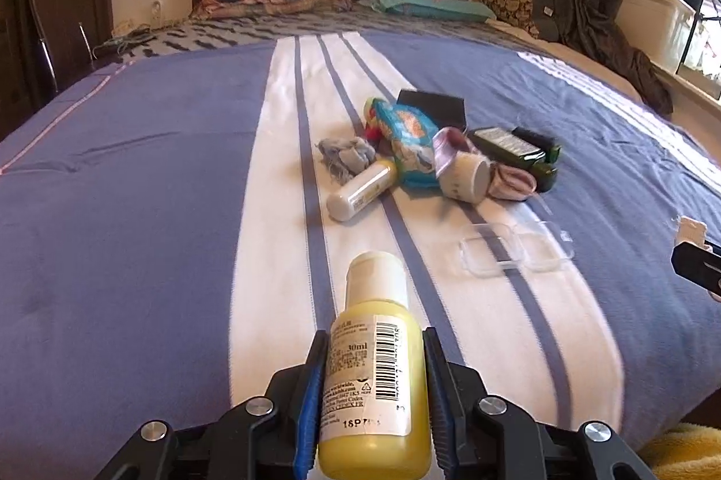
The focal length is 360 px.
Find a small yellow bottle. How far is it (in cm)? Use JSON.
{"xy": [374, 437], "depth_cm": 7.5}
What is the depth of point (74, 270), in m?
0.177
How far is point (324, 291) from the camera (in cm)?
18.1
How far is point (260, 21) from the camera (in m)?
1.069
